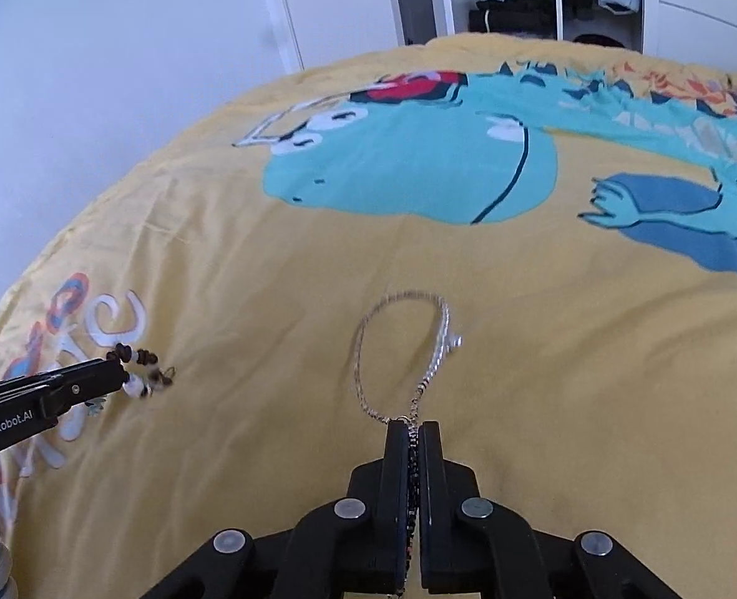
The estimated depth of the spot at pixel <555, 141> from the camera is 34 cm.
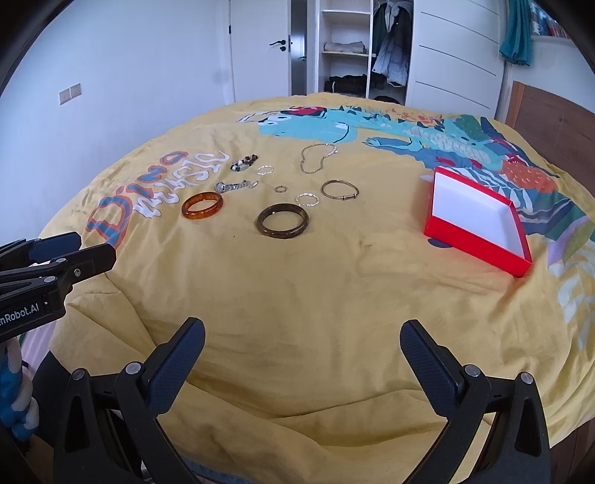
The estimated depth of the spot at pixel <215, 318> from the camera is 22 cm.
